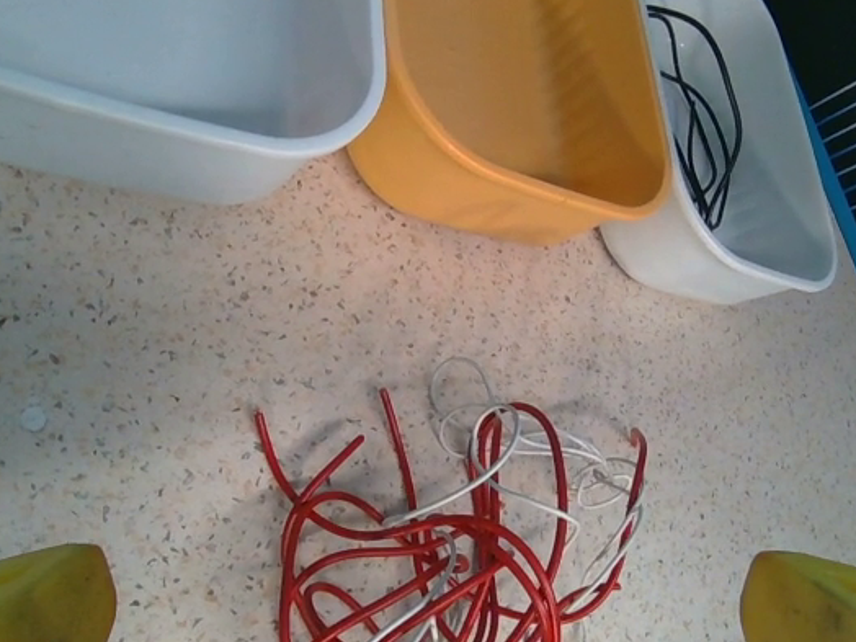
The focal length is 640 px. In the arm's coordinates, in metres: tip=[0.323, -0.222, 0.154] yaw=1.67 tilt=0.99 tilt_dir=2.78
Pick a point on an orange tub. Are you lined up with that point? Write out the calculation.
Orange tub: at (515, 107)
Where the gripper would land, going straight down: (181, 590)
Error right in the picture ≈ 0.144 m
Error up in the picture ≈ 0.259 m
Picture right, in the arm's axes = (cos(yaw), sin(yaw)) = (cos(1.67), sin(1.67)) = (-0.099, 0.995)
Picture up, in the arm's axes = (-sin(yaw), cos(yaw)) = (-0.995, -0.099)
Move = error right · picture right + error up · picture up = 0.144 · (-0.099, 0.995) + 0.259 · (-0.995, -0.099) = (-0.272, 0.118) m
New position = tip + move = (0.323, -0.222) + (-0.272, 0.118) = (0.051, -0.104) m
Distance to move = √((-0.272)² + 0.118²) = 0.296 m
Lined up (within 0.02 m)? 0.296 ≥ 0.02, so no
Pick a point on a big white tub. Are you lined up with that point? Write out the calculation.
Big white tub: at (141, 57)
Where the gripper would land, going straight down: (181, 590)
Error right in the picture ≈ -0.045 m
Error up in the picture ≈ 0.192 m
Picture right, in the arm's axes = (cos(yaw), sin(yaw)) = (cos(1.67), sin(1.67)) = (-0.099, 0.995)
Picture up, in the arm's axes = (-sin(yaw), cos(yaw)) = (-0.995, -0.099)
Move = error right · picture right + error up · picture up = -0.045 · (-0.099, 0.995) + 0.192 · (-0.995, -0.099) = (-0.187, -0.064) m
New position = tip + move = (0.323, -0.222) + (-0.187, -0.064) = (0.136, -0.286) m
Distance to move = √((-0.187)² + (-0.064)²) = 0.198 m
Lined up (within 0.02 m)? 0.198 ≥ 0.02, so no
